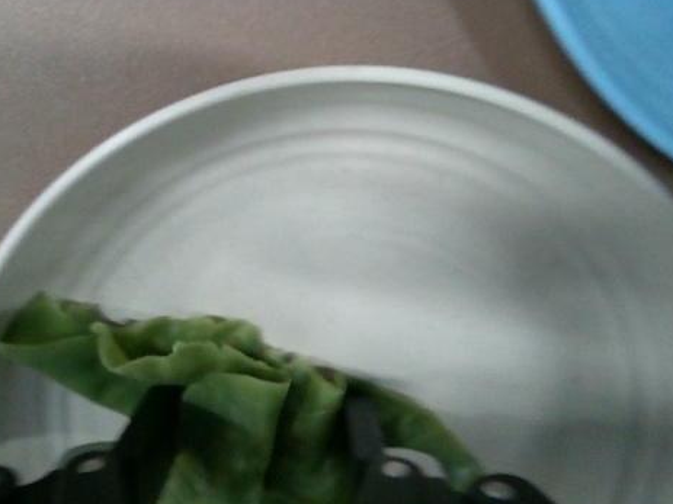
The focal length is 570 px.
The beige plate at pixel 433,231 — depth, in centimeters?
14.2 cm.
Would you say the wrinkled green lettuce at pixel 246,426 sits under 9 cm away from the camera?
No.
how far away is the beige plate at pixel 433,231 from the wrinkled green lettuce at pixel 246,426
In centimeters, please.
6.6 cm.
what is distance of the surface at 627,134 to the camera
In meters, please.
0.143 m.
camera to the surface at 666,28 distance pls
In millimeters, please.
126 mm.
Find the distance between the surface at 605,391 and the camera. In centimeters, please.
15.3 cm.
